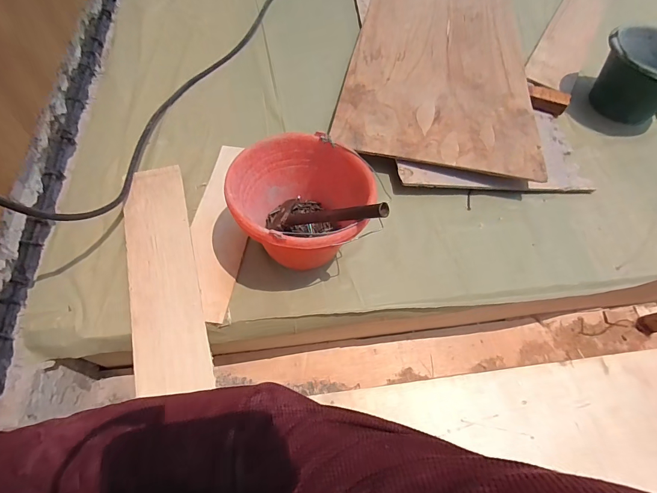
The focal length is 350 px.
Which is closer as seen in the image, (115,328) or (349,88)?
(115,328)

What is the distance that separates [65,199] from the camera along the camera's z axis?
0.750m

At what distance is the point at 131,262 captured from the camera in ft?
2.153

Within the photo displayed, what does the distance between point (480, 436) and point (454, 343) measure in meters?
0.342

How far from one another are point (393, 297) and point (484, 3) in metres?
1.176

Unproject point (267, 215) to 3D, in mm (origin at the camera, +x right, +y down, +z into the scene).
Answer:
(-126, -63, 717)

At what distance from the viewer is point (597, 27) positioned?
1237 millimetres

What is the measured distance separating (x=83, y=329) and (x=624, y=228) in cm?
115.1

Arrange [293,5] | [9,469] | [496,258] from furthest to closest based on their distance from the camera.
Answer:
[293,5] > [496,258] > [9,469]

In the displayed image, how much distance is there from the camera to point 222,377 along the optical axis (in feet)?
2.651

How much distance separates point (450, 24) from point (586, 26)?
51.7 centimetres

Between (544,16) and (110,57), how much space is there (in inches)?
57.86

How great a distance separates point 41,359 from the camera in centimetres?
60.7

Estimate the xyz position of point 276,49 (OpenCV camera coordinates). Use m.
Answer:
(-0.160, -0.604, 1.072)

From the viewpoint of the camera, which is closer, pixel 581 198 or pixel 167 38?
pixel 581 198

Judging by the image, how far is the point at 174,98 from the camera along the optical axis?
94.8 centimetres

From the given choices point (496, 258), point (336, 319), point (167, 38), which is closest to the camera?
point (336, 319)

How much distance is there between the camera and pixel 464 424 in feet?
1.887

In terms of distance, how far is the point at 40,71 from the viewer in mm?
663

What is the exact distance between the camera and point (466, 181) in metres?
0.808

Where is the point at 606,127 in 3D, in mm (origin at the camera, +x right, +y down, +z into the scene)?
(826, -352, 1047)

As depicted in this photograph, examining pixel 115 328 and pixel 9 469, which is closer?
pixel 9 469

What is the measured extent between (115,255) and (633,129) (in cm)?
135.7
